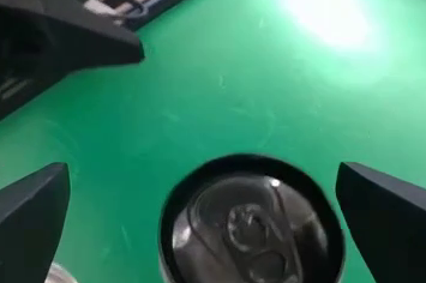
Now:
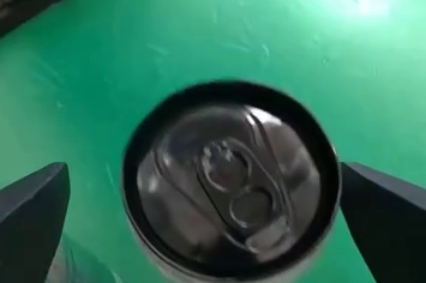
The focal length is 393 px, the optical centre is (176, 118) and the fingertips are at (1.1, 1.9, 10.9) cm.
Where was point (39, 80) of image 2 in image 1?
[57, 146]
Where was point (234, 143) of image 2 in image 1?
[256, 209]
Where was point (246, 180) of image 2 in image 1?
[264, 242]
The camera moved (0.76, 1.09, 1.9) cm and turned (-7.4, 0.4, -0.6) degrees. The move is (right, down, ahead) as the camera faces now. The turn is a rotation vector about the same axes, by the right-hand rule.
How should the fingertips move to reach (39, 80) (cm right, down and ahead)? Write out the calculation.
Same point in image 1: (57, 146)
Lens distortion: small, but the point shifts too little to triangulate reliably
Depth ≈ 32.5 cm
Right of the camera = (x − centre x) × depth / focal length = (39 − 176) × 32.5 / 393 = -11.3 cm
Down from the camera = (y − centre y) × depth / focal length = (80 − 118) × 32.5 / 393 = -3.1 cm
From the fingertips = (right, down, depth) − fingertips = (-11.3, -3.1, 32.5) − (1.1, 1.9, 10.9) = (-12.4, -5.0, 21.6) cm
Between the fingers? no
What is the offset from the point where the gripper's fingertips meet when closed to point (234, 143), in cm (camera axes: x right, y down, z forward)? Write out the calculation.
Same point in image 1: (256, 209)
Lens distortion: small
Without the rotation = (256, 209) rotated by (7.4, -0.4, 0.6) degrees = (251, 157)
Parallax in x = 251 − 234 = 17 px
Pixels from centre = 251 − 176 = 75 px
Depth = (focal length × move right − pixels from centre × move ahead) / parallax = (393 × 0.76 − 75 × 1.9) / 17 = (298.68 − 142.5) / 17 = 156.18 / 17 = 9.2 cm
Right of the camera = (x − centre x) × depth / focal length = (234 − 176) × 9.2 / 393 = 1.4 cm
Down from the camera = (y − centre y) × depth / focal length = (143 − 118) × 9.2 / 393 = 0.6 cm
From the fingertips = (right, down, depth) − fingertips = (1.4, 0.6, 9.2) − (1.1, 1.9, 10.9) = (0.3, -1.3, -1.7) cm
Between the fingers? maybe
